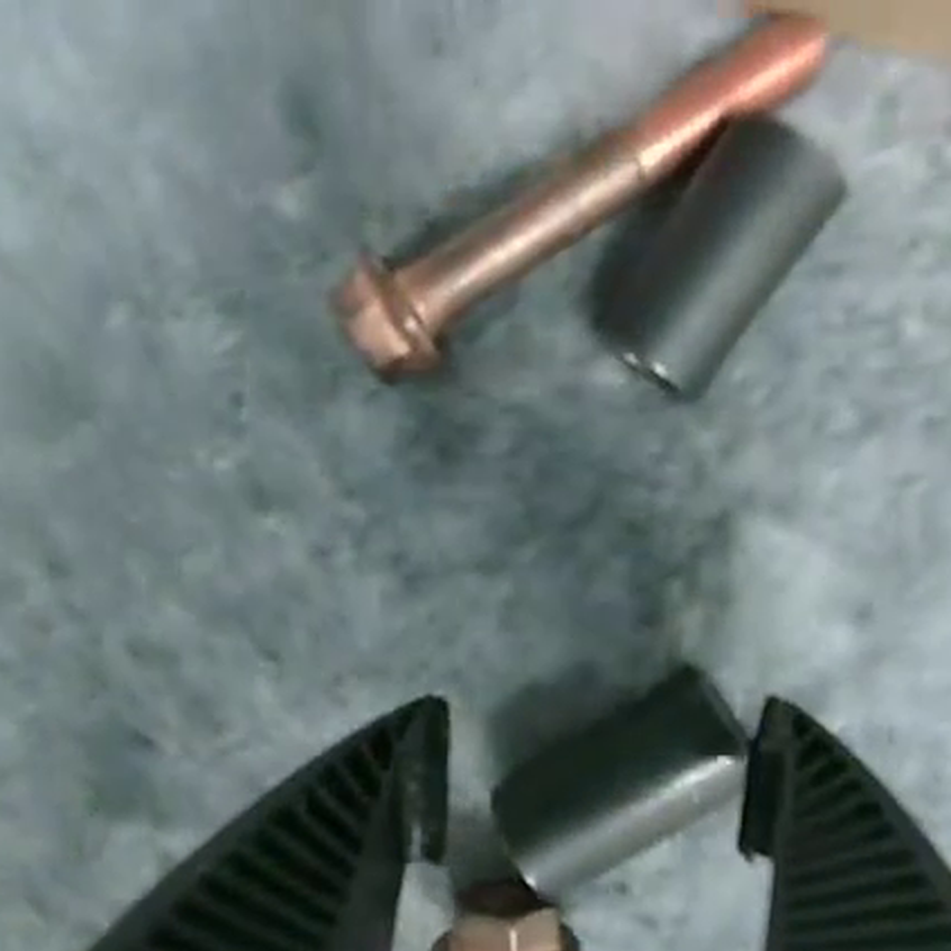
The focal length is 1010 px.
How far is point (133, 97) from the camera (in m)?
0.15
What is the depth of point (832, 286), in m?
0.14
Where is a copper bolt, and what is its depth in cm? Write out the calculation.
Pixel: (394, 313)
Edges: (350, 339), (820, 64)
Size in the image = sqrt((820 - 350)^2 + (339 - 64)^2) = 545 px
True size ≈ 7.2 cm
Distance from the camera = focal length * true size / size in the image = 1010 * 7.2 / 545 = 13.3 cm
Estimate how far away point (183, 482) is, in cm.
15.4
